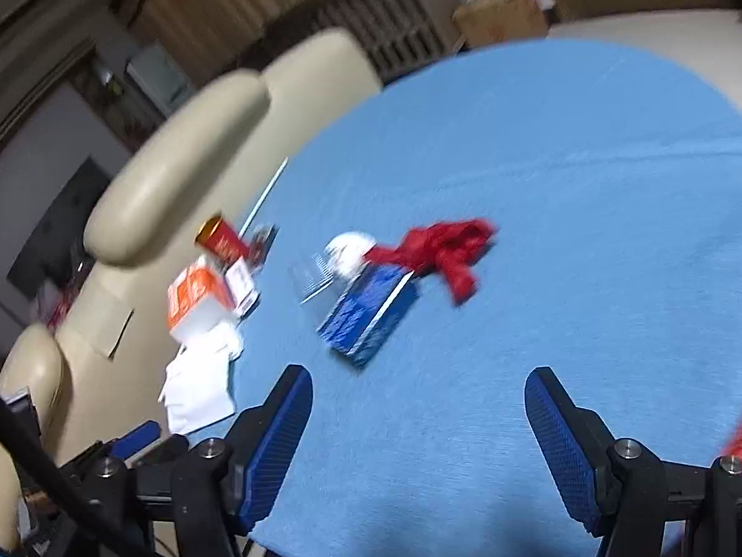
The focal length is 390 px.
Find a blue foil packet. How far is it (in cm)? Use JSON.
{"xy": [382, 294], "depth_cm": 33.6}
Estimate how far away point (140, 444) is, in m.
0.259
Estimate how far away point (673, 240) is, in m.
0.268
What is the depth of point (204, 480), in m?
0.065
